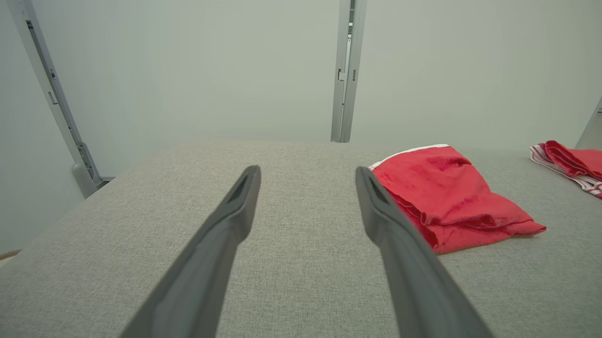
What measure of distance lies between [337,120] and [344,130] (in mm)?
46

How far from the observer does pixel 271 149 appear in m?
0.490

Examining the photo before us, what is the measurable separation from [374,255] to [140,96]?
36.73 inches

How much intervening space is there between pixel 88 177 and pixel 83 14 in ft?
1.738

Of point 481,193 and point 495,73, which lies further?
point 495,73

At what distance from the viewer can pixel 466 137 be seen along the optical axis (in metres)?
0.861

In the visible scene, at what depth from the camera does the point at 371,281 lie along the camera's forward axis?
0.229 meters

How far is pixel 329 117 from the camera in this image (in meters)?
0.841

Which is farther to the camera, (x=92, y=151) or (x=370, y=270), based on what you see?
(x=92, y=151)

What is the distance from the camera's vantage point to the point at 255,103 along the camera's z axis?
0.823m

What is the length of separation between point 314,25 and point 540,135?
37.65 inches

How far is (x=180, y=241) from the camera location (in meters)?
0.271

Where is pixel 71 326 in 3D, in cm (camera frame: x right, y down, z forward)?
(-21.0, 15.2, 19.3)

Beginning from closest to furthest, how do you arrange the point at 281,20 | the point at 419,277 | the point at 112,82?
the point at 419,277
the point at 281,20
the point at 112,82

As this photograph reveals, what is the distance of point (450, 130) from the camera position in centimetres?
84.9

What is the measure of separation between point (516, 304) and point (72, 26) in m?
1.226

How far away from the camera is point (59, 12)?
68.5 cm

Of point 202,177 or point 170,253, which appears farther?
point 202,177

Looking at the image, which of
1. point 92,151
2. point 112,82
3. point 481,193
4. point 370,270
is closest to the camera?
point 370,270

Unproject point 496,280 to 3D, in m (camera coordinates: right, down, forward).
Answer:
(0.202, 0.123, 0.226)

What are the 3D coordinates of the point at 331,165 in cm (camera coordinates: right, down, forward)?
(5.6, 0.8, 42.1)

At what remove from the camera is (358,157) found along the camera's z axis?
459mm

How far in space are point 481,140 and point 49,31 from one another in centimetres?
159.1
